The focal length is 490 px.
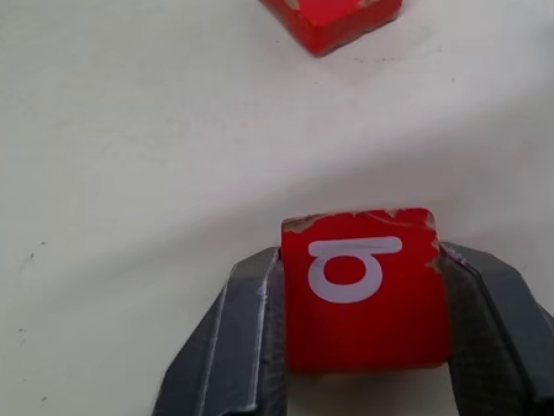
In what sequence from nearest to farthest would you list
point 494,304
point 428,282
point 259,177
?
point 494,304, point 428,282, point 259,177

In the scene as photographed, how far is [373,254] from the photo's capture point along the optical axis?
0.094 metres

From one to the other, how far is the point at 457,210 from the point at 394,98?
3.3cm

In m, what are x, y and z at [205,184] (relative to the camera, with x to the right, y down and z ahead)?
(-0.016, -0.005, 0.116)

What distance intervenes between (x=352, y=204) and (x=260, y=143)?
2.7 centimetres

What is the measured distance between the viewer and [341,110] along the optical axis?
0.122 metres

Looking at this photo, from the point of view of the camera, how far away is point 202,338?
0.068 meters

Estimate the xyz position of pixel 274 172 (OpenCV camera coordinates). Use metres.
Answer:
(0.000, -0.008, 0.116)

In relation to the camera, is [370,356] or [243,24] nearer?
[370,356]

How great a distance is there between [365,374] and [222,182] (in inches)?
2.12

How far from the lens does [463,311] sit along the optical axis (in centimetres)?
7.8

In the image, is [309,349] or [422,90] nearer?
[309,349]

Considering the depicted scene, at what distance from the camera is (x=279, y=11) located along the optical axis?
132 mm

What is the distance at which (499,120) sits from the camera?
0.379ft

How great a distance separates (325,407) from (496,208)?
5.8 cm

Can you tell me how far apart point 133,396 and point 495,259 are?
7.3 cm

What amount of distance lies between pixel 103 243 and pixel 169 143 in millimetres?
29

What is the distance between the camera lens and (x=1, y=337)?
10.3cm

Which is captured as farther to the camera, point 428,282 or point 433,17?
point 433,17

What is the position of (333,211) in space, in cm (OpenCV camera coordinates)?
(1.3, 0.1, 11.1)

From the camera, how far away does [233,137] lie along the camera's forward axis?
121 millimetres

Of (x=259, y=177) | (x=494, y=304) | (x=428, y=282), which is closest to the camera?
(x=494, y=304)

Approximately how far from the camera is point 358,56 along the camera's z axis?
12.8 centimetres
